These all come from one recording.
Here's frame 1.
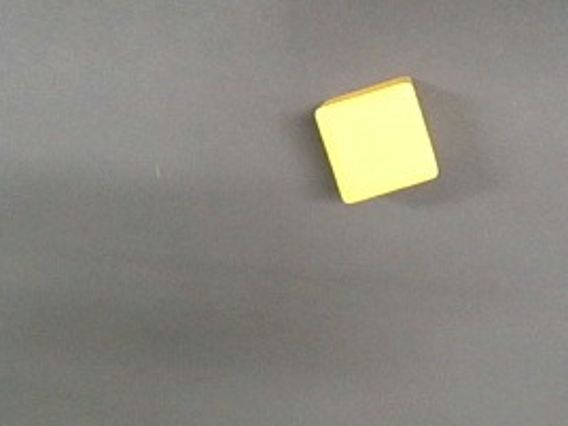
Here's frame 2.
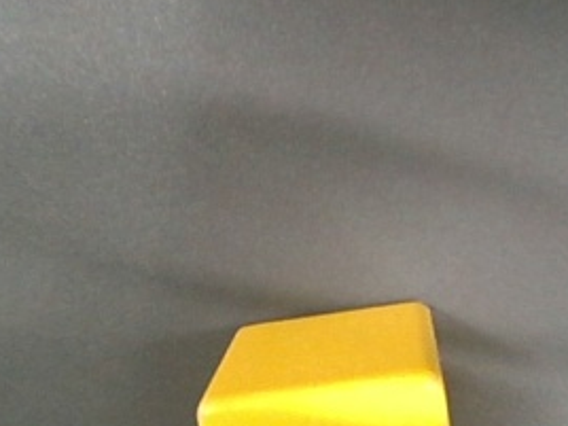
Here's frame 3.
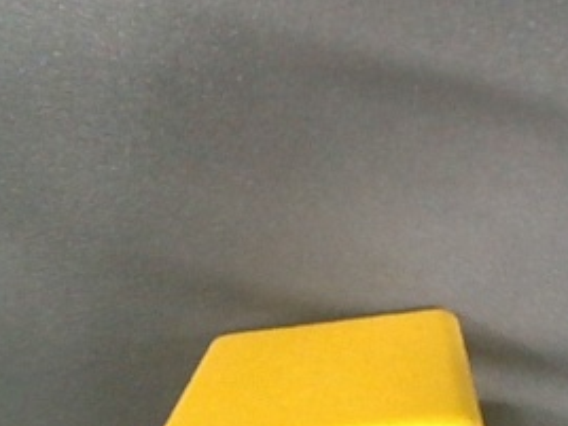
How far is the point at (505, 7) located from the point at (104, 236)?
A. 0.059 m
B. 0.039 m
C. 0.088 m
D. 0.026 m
C
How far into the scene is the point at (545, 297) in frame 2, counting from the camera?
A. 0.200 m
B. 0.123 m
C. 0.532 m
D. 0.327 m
A
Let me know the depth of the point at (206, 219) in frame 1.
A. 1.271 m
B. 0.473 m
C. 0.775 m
B
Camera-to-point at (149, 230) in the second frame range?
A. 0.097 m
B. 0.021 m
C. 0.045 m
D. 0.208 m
D
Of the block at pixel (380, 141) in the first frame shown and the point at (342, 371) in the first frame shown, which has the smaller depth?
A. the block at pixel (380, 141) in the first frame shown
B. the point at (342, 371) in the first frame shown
A
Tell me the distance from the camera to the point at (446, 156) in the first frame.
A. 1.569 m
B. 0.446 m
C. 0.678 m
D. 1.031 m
B
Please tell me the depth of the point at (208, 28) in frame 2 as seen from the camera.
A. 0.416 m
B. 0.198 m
B
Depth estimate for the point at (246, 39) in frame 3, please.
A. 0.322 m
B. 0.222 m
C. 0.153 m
C
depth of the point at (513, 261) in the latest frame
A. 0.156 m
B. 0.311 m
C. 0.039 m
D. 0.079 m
A
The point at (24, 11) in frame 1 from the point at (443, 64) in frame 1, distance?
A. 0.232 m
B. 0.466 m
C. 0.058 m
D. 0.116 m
A
